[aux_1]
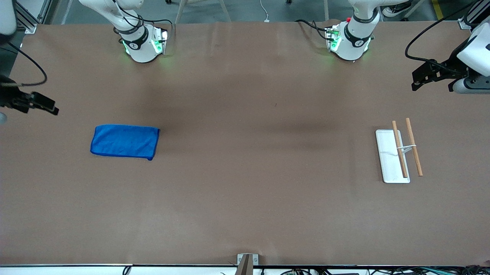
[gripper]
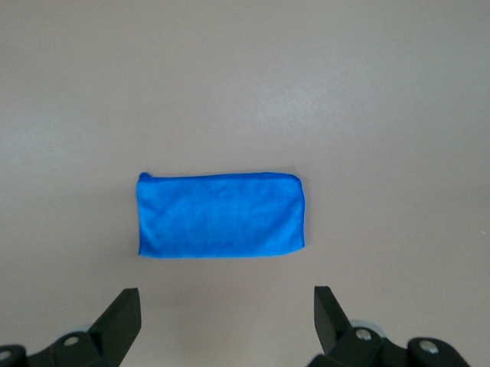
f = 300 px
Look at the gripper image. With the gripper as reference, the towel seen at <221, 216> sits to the left.
